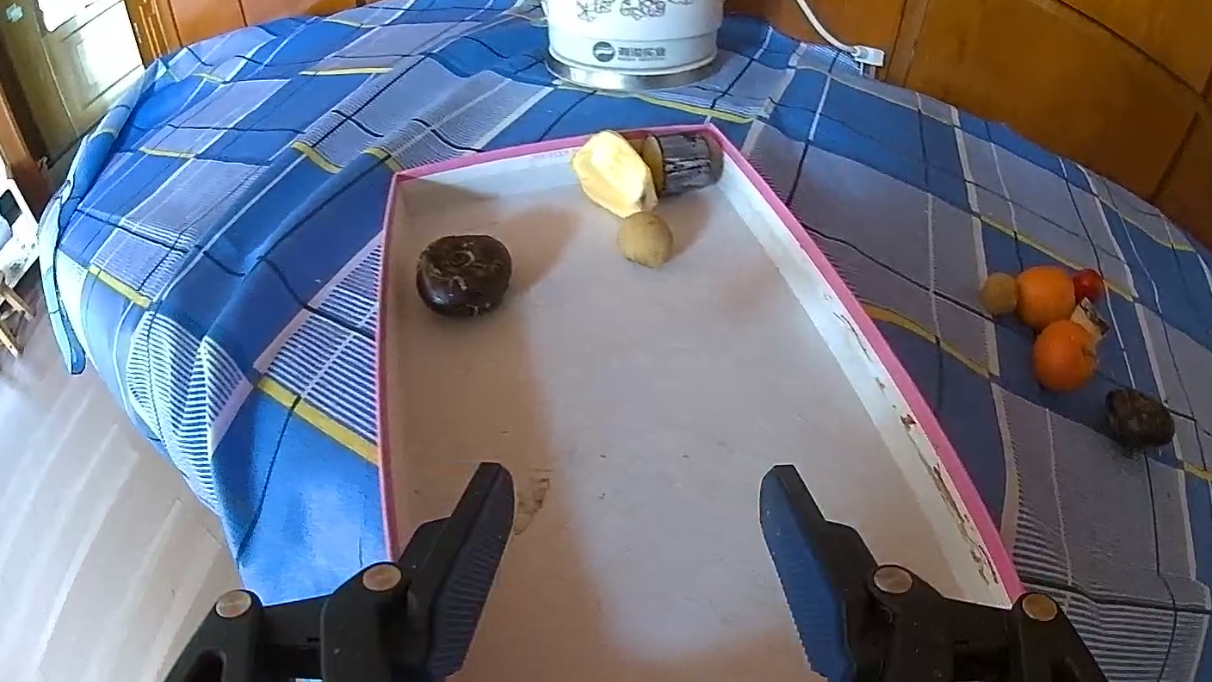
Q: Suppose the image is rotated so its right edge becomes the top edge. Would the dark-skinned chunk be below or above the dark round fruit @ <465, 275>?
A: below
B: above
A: B: above
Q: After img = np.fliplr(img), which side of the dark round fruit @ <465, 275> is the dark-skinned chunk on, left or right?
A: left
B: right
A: A: left
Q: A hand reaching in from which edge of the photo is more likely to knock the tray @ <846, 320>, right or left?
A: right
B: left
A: A: right
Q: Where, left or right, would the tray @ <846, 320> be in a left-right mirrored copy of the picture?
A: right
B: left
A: B: left
